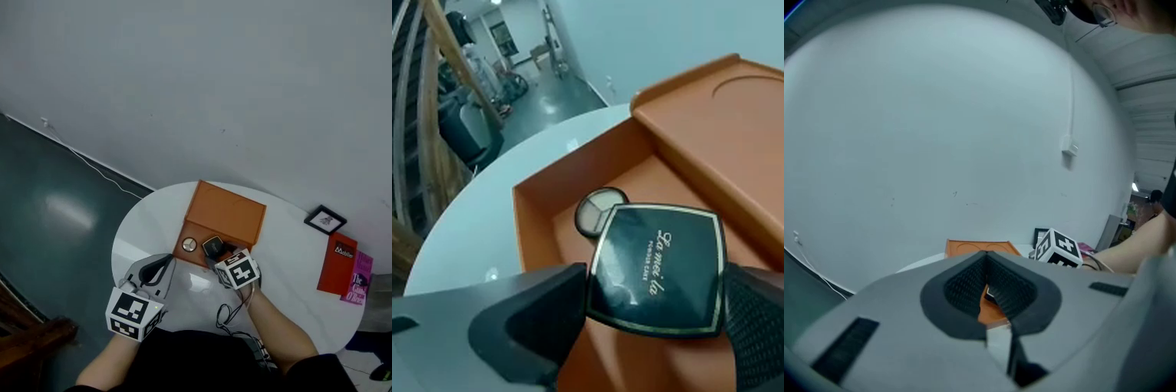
The black square compact at pixel (657, 268) lies at a distance from the surface at (603, 54) of about 130.1cm.
The black square compact at pixel (657, 268) has a depth from the camera of 9.0cm.
Along the viewing axis, the surface at (488, 265) lies beyond the surface at (640, 183) by 3.2cm.
The camera sees the surface at (554, 184) at a depth of 19.7cm.
